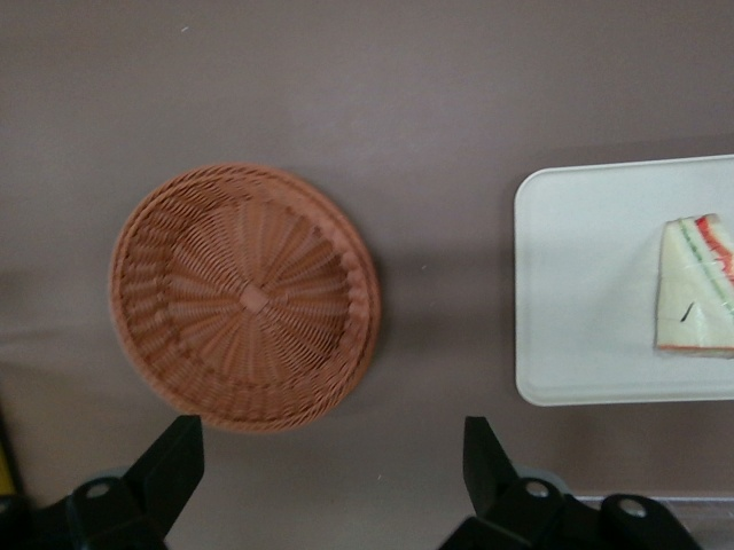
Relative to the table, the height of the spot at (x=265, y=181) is 4.7 centimeters.
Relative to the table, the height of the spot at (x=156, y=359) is 4.1 centimeters.
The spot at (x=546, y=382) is 0.0 centimeters above the table.
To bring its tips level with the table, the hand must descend 34.4 centimeters.
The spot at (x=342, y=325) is 1.5 centimeters above the table.
